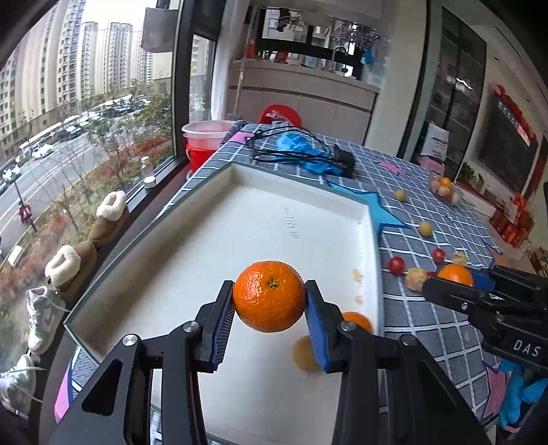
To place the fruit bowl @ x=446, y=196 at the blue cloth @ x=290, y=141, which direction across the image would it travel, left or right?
Left.
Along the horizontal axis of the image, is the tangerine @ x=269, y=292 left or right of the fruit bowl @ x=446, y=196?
Left.
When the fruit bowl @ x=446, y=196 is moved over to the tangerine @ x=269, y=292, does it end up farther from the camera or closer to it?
Closer.
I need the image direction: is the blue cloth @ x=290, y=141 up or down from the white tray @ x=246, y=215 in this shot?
Up.
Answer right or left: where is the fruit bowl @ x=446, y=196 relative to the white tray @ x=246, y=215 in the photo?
Right.
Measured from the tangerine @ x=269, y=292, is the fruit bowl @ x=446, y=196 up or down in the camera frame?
Up.
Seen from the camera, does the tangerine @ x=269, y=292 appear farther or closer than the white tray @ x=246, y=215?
Closer.
